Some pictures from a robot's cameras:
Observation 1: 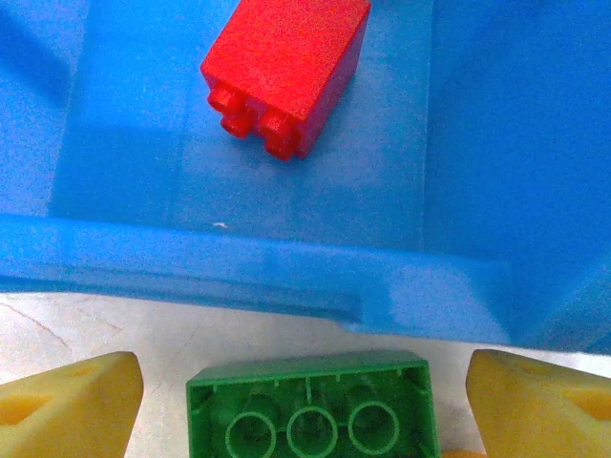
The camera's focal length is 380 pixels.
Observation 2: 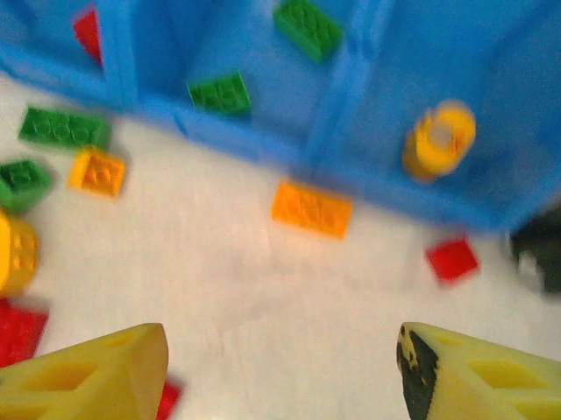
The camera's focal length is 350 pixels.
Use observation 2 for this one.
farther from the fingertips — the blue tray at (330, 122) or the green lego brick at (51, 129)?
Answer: The green lego brick.
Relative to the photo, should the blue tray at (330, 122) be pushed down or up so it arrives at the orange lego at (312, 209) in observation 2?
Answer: Down.
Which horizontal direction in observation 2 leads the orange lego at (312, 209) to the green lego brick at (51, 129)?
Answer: Left.
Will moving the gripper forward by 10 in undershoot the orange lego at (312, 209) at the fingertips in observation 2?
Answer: No.
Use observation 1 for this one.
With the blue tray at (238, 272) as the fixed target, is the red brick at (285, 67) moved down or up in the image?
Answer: Down.
